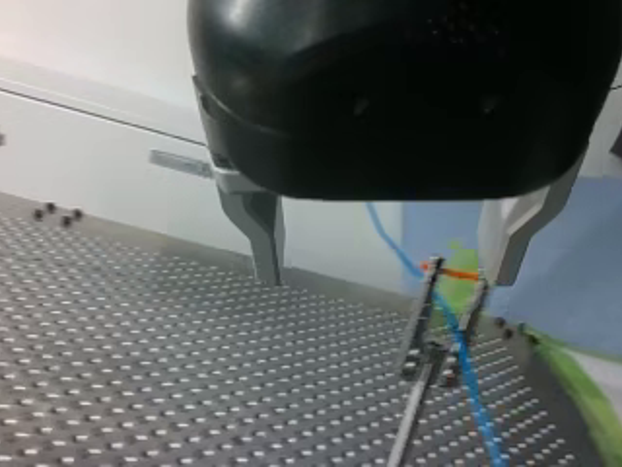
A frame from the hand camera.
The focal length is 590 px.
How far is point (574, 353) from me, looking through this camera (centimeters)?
68.3 cm from the camera.
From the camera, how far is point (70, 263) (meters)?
Depth: 0.554 m.
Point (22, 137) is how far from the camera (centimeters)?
Maybe 112.3 cm.
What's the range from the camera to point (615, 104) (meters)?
Around 1.247 m.
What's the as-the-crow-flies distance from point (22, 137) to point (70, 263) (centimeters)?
About 68.0 cm apart.
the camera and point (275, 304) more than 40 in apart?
No.
